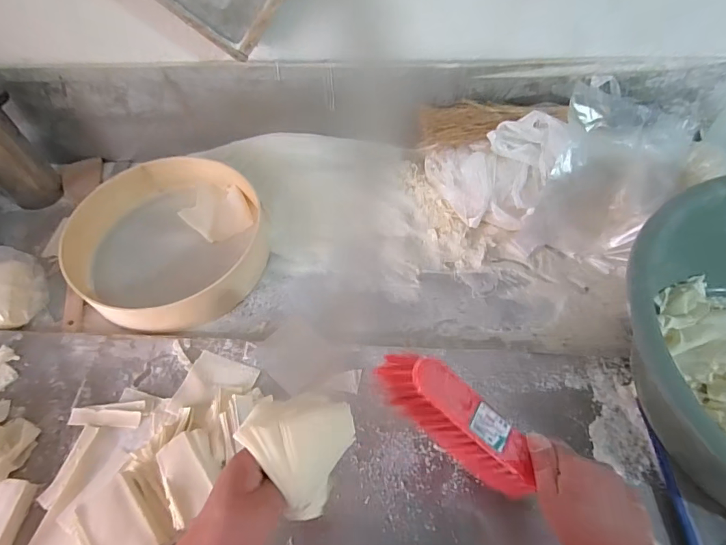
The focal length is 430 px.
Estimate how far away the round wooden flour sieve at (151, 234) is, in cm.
68.5
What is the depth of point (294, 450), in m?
0.335
